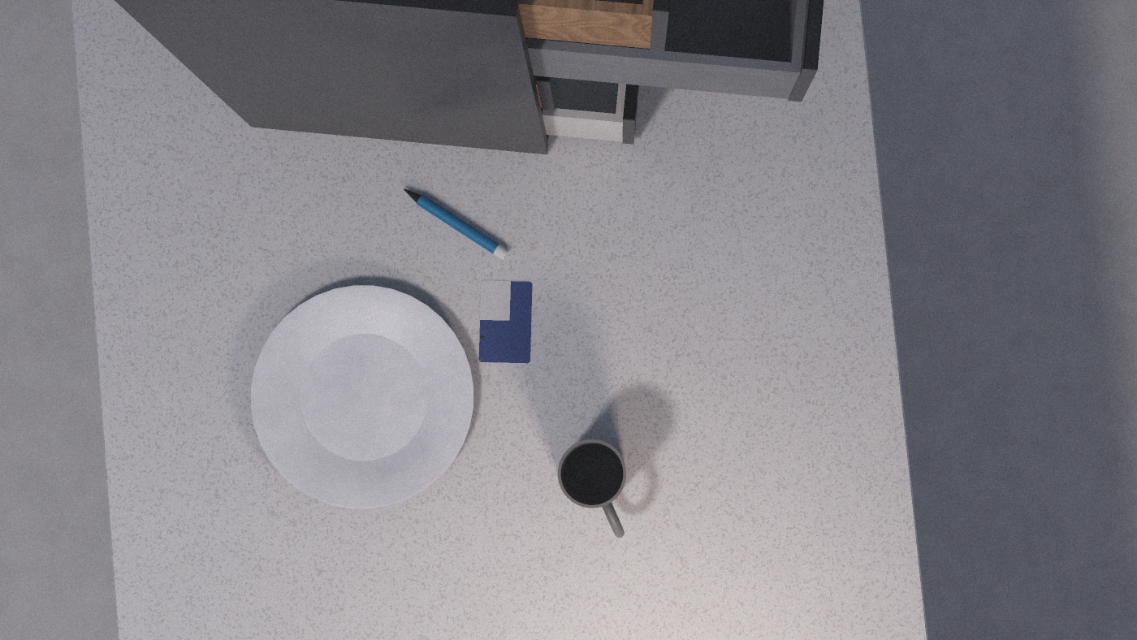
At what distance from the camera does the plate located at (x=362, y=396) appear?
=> 2.06 metres
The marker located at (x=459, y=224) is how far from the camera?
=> 2.07 metres
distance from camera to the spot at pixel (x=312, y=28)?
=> 1.56 metres
